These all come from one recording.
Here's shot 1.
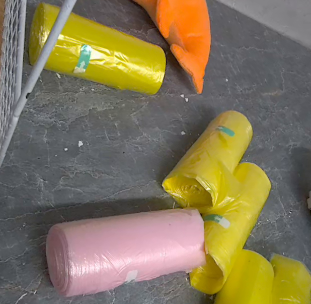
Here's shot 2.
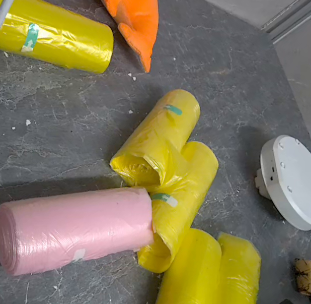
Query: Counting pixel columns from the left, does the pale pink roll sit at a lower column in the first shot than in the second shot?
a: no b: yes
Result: a
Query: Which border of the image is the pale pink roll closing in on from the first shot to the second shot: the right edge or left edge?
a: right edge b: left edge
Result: b
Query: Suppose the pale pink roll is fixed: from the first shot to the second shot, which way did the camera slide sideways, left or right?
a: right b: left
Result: a
